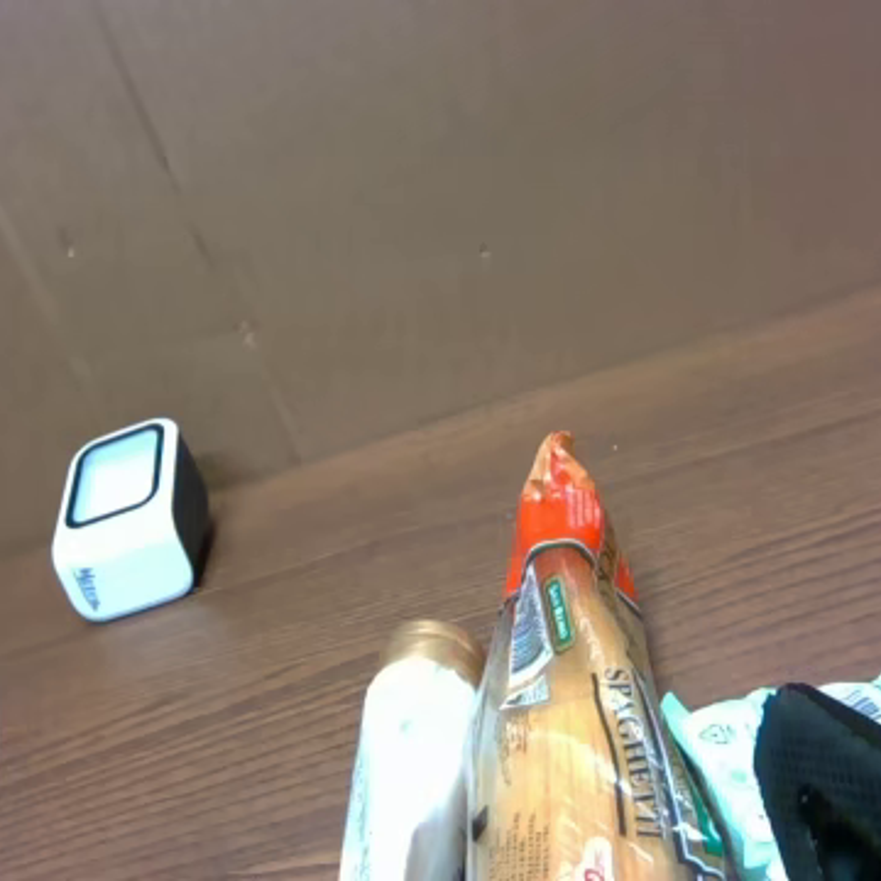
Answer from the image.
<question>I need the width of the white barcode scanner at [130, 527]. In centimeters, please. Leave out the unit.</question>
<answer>11.3</answer>
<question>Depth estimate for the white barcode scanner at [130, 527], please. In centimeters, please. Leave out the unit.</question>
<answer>52.5</answer>
